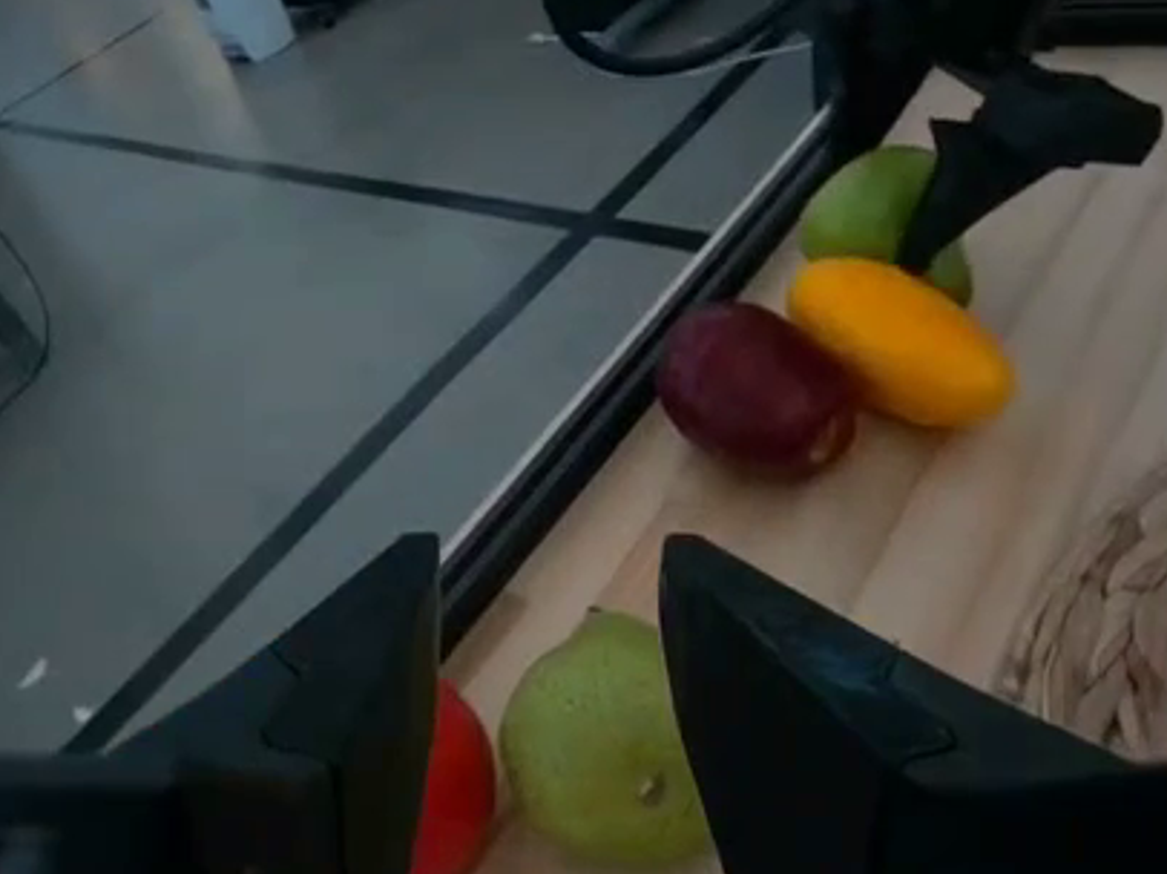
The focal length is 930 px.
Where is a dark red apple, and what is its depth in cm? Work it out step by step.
Pixel: (757, 395)
Edges: (667, 345), (852, 438)
Apparent size = sqrt((852 - 667)^2 + (438 - 345)^2) = 207 px
Physical size: about 8.4 cm
Depth = focal length * physical size / apparent size = 930 * 8.4 / 207 = 37.7 cm
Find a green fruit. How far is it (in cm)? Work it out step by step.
Pixel: (593, 748)
Edges: (565, 642), (623, 864)
Apparent size = sqrt((623 - 565)^2 + (864 - 642)^2) = 229 px
Physical size: about 6.8 cm
Depth = focal length * physical size / apparent size = 930 * 6.8 / 229 = 27.6 cm
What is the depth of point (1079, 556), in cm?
32.6
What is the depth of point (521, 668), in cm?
37.7
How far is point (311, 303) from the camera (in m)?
2.270
